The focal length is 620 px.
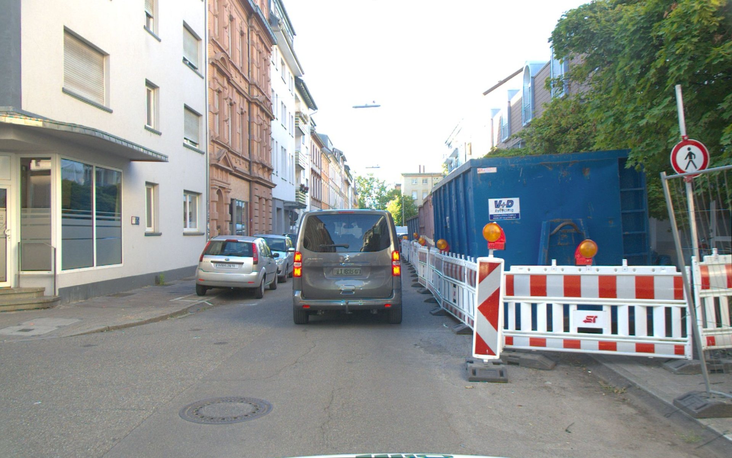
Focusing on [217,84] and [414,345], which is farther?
[217,84]

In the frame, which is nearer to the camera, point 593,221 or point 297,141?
point 593,221

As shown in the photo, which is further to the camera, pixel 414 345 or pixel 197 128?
pixel 197 128

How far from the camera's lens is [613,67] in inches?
346

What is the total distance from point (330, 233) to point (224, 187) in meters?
16.9

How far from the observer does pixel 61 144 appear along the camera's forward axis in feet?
42.4

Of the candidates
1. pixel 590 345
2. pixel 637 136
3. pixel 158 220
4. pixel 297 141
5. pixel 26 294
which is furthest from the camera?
pixel 297 141

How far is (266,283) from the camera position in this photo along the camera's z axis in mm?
15848

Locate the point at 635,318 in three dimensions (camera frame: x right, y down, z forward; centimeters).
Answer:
(381, 128, 889)

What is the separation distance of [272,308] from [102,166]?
5.69m

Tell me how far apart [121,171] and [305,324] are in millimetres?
8469

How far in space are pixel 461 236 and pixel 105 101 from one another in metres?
9.85

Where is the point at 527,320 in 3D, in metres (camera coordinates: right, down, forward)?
(2.22, 1.30, 8.78)

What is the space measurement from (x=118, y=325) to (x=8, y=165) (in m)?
4.94

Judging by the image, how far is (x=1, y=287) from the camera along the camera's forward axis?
12.7 m

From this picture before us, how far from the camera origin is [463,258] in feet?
34.3

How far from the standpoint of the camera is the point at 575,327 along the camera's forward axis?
379 inches

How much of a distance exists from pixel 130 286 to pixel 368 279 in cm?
918

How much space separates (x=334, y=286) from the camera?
31.8 feet

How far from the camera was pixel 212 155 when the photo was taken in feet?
78.1

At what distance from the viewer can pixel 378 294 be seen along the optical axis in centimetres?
970

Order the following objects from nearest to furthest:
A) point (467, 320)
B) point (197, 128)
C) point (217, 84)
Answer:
point (467, 320) < point (197, 128) < point (217, 84)

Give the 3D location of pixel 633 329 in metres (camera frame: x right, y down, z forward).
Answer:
(3.90, 1.49, 9.20)
